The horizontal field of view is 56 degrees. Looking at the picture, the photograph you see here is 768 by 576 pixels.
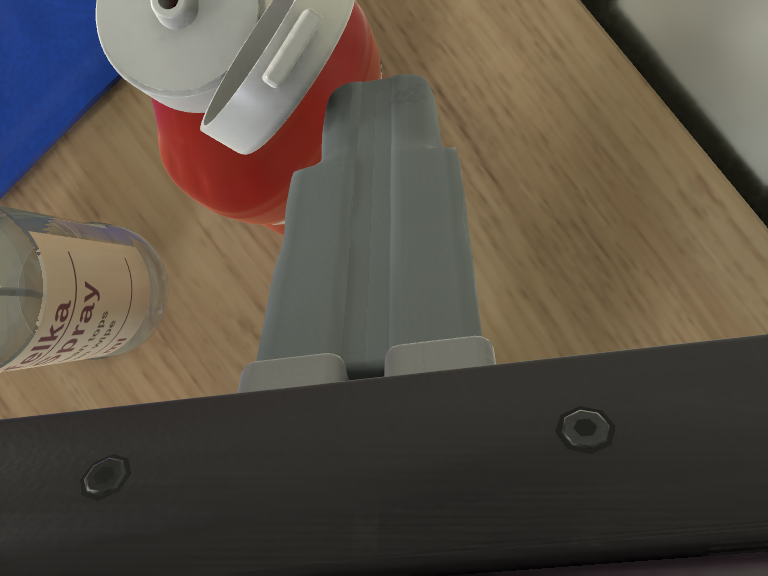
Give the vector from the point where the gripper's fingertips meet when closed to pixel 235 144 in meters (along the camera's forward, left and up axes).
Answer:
(-0.013, 0.029, -0.003)

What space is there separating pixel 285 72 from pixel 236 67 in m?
0.042

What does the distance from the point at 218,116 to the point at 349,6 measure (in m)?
0.031

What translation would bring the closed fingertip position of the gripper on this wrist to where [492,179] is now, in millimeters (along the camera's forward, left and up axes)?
(197, -51, 21)

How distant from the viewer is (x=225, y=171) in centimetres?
20.8

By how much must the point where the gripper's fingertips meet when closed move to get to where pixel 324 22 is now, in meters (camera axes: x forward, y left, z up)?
(-0.025, 0.011, 0.015)

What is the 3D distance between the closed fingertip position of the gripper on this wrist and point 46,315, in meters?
0.172

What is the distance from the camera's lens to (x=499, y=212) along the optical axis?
0.347 meters

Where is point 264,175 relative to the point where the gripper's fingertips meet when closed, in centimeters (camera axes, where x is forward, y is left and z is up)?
(6.5, 3.6, 0.3)

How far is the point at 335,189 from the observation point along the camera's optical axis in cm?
11.3

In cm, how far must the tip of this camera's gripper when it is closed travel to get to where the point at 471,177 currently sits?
20.4

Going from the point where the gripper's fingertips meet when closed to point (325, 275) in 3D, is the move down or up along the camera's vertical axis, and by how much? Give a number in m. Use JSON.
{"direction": "down", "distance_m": 0.029}

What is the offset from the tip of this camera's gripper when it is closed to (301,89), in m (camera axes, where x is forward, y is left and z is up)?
(-0.024, 0.016, 0.004)

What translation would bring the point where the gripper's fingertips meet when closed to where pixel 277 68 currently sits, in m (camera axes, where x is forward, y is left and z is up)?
(-0.030, 0.019, 0.006)

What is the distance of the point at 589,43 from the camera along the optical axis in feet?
1.126

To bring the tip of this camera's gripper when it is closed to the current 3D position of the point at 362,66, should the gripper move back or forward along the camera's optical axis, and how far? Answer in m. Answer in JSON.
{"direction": "forward", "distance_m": 0.075}

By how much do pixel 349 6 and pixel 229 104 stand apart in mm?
28

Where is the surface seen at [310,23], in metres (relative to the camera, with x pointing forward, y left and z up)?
(0.120, 0.012, 0.044)

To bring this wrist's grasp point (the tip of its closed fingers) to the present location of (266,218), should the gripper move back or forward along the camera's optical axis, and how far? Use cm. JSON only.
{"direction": "forward", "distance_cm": 9.4}

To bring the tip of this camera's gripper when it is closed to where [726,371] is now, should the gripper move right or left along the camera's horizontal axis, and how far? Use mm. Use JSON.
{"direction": "right", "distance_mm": 29}
